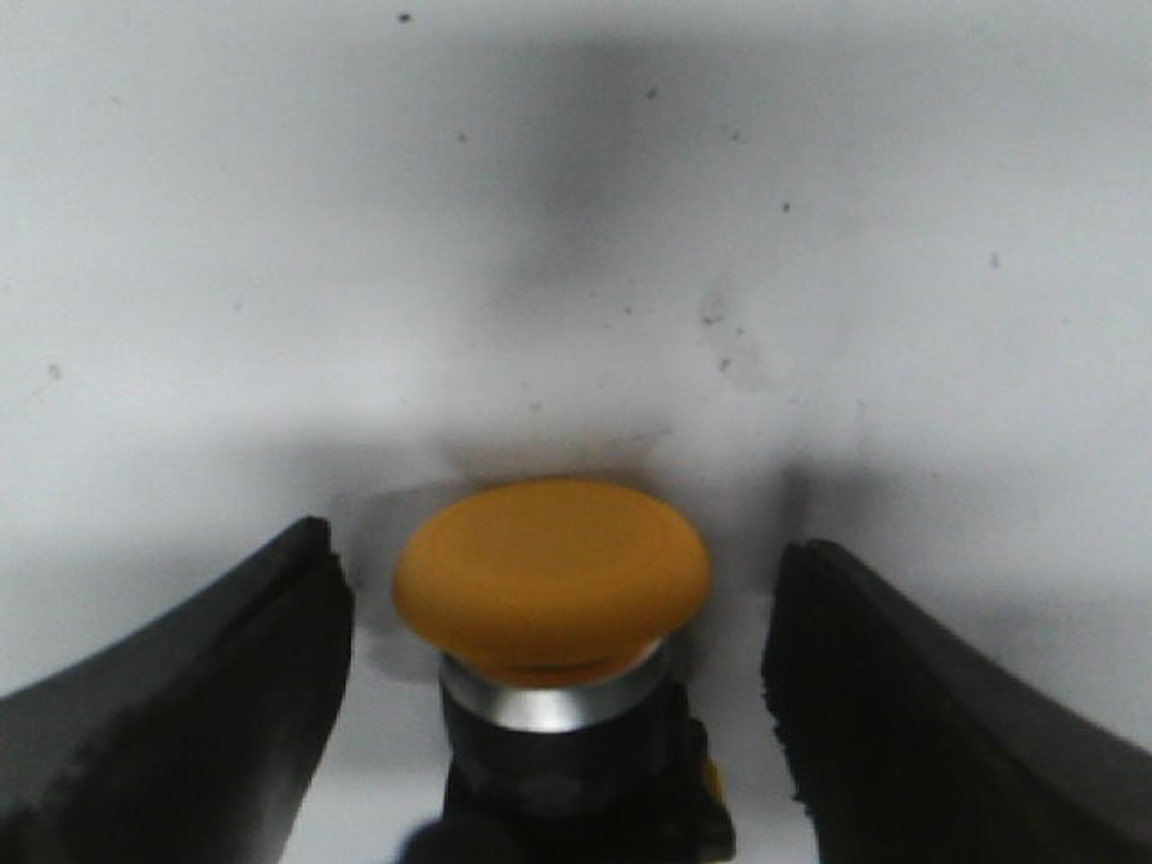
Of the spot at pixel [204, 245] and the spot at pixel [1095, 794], the spot at pixel [1095, 794] is higher.
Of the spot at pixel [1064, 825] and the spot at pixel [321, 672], the spot at pixel [321, 672] is lower.
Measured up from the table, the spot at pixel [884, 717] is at 41mm.
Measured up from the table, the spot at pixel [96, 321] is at 0mm.
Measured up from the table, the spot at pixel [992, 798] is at 59mm.
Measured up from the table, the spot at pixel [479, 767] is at 29mm.
